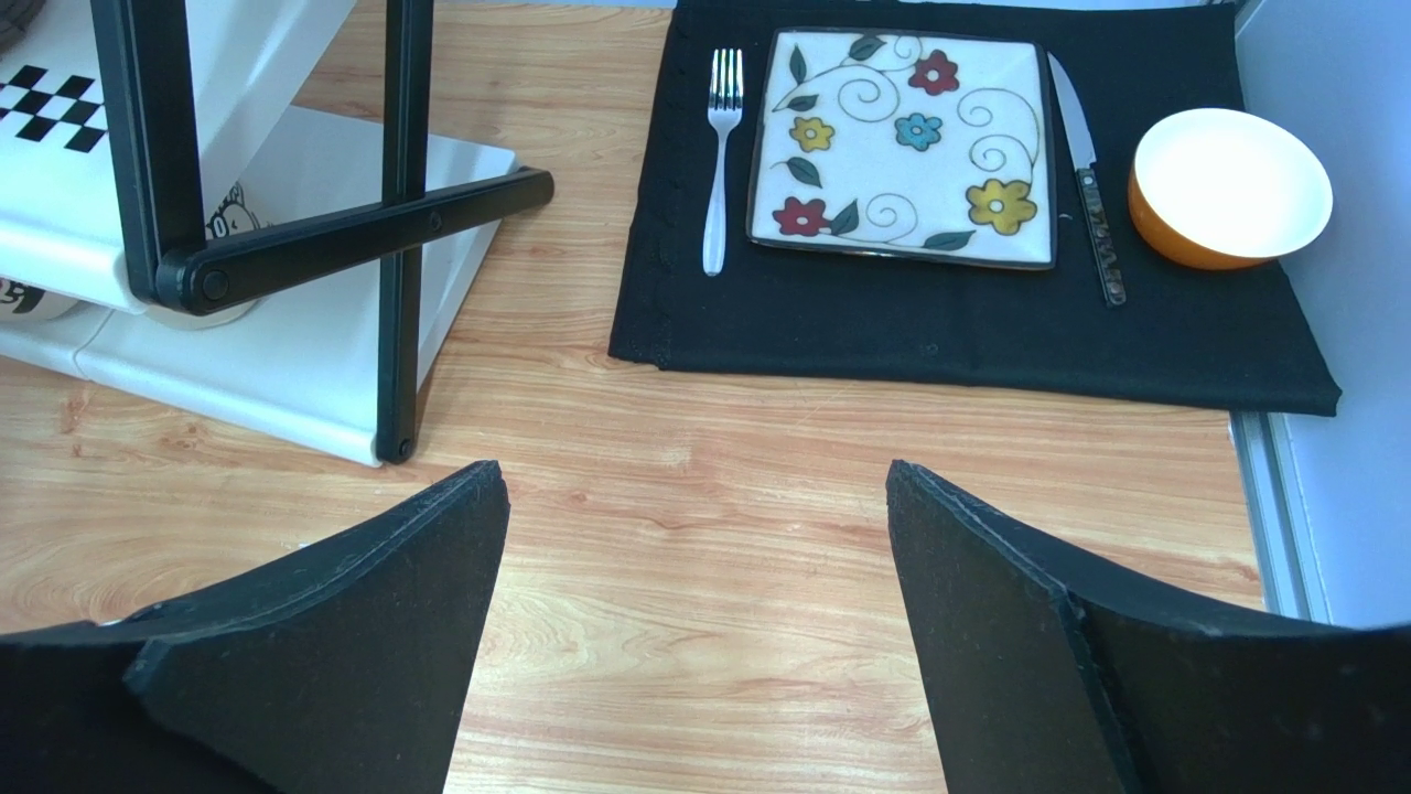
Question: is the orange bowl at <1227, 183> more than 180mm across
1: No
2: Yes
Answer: 1

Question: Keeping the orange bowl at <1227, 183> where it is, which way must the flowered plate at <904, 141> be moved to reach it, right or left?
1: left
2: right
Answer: 2

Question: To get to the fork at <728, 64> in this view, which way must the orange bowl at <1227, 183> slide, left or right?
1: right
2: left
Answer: 2

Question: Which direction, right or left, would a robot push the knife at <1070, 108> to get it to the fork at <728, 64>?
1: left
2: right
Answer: 1

